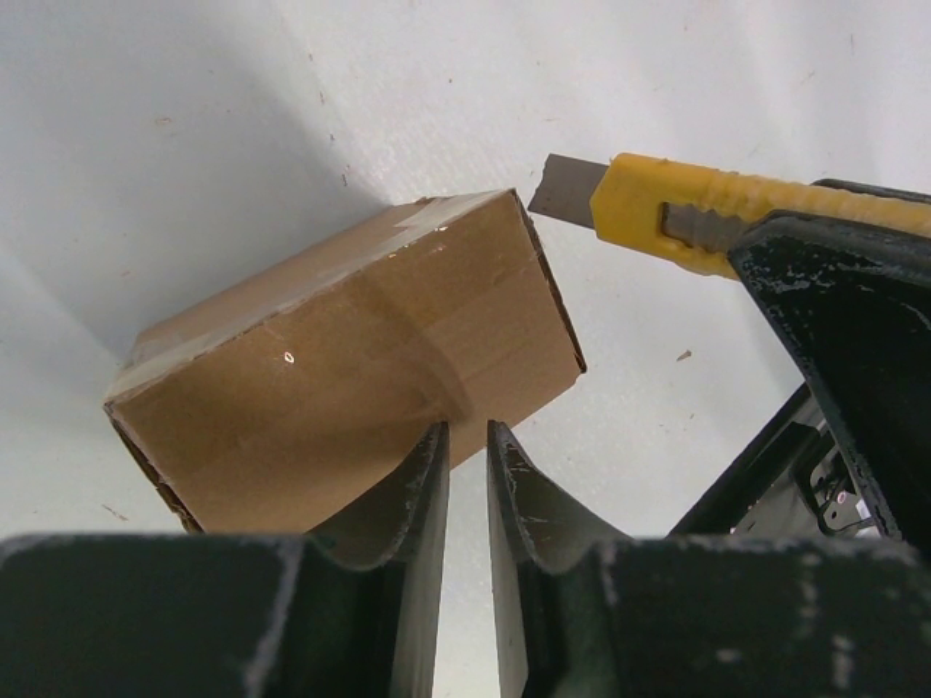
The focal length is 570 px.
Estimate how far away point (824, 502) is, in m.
0.412
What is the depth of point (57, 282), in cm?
19.0
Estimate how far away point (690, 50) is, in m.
0.290
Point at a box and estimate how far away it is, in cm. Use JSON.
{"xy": [264, 406], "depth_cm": 12.9}
